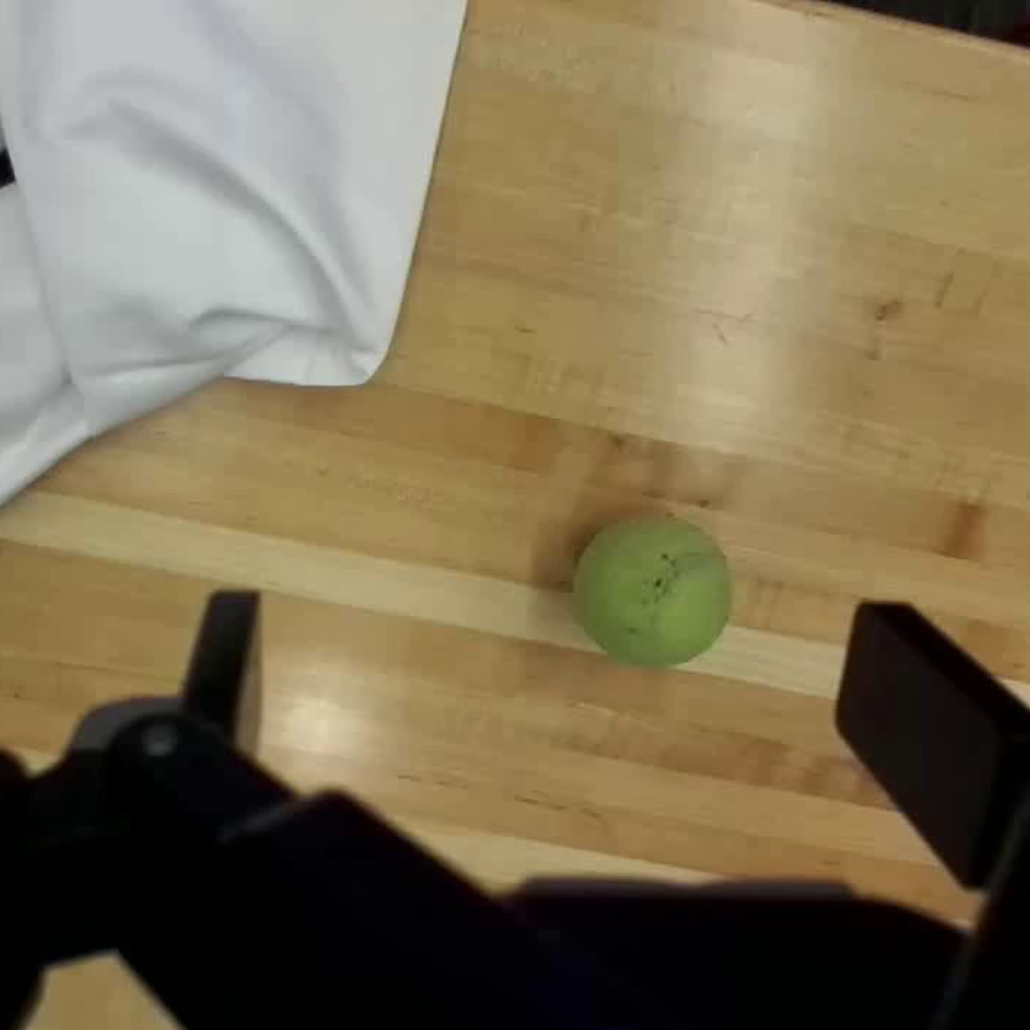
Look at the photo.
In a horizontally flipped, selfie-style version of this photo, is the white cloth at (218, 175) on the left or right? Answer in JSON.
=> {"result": "right"}
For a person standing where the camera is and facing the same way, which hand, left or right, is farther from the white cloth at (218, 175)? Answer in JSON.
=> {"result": "right"}
